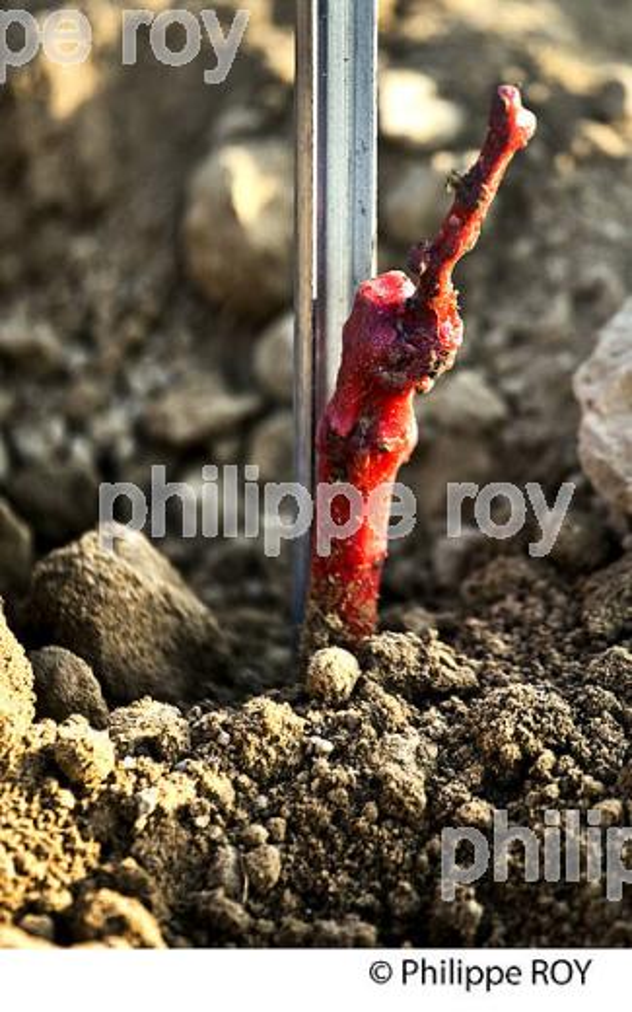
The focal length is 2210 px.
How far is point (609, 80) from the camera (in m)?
0.540
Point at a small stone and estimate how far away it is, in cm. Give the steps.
Location: (127, 617)
Edge pixels: (47, 555), (214, 682)
Apparent size = √((214 - 47)² + (682 - 555)²) = 210 px
Actual size ≈ 3.9 cm
Distance = focal length · actual size / apparent size = 2210 · 3.9 / 210 = 41.0 cm
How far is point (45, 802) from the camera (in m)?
0.373
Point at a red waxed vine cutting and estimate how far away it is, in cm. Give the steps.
Location: (391, 378)
Edge pixels: (314, 619), (504, 86)
Apparent size = √((504 - 314)² + (619 - 86)²) = 566 px
Actual size ≈ 10.1 cm
Distance = focal length · actual size / apparent size = 2210 · 10.1 / 566 = 39.4 cm
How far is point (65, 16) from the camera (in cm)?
54.7
